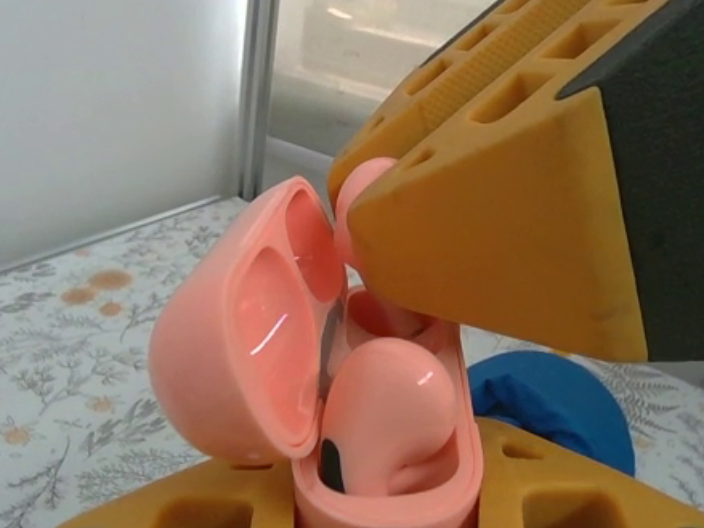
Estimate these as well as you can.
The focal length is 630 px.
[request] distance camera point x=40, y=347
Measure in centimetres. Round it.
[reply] Approximately 53 centimeters.
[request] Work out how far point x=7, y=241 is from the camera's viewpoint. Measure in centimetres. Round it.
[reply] Approximately 68 centimeters.
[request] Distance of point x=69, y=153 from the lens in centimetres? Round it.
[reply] Approximately 70 centimeters.
